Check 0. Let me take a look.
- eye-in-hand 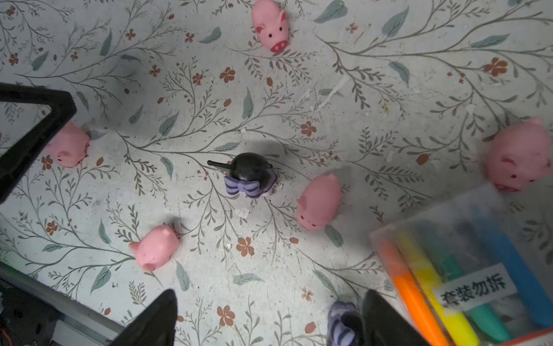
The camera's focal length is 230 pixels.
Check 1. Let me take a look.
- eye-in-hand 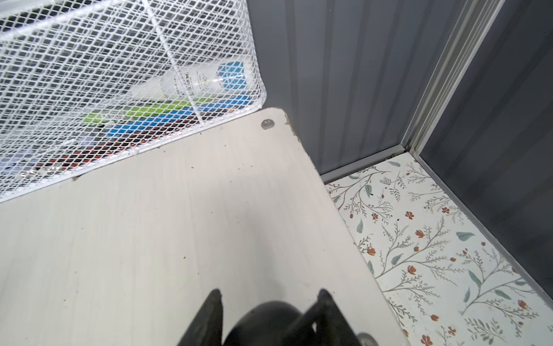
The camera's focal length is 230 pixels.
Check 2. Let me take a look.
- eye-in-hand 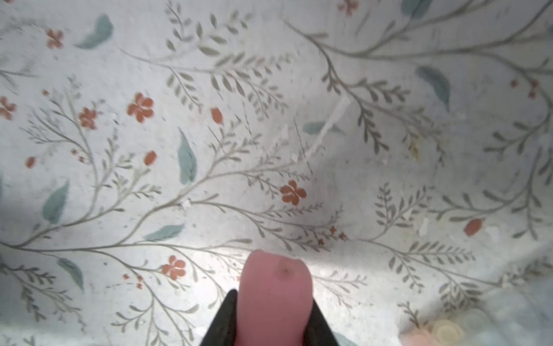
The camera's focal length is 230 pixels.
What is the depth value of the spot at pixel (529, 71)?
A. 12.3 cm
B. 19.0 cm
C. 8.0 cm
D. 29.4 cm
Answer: A
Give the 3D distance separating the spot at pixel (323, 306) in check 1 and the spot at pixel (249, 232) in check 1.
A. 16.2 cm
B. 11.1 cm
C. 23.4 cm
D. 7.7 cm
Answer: D
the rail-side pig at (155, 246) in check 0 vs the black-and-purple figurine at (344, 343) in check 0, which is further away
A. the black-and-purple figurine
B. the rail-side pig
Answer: B
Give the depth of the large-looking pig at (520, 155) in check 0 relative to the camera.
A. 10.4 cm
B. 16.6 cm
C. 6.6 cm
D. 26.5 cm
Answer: B
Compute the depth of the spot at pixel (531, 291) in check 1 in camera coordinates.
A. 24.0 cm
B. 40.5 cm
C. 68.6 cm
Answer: B
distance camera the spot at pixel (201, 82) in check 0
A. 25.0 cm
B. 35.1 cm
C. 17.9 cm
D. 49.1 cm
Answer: A
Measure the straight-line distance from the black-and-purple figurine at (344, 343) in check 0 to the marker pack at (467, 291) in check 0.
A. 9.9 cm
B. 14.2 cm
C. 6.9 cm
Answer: A
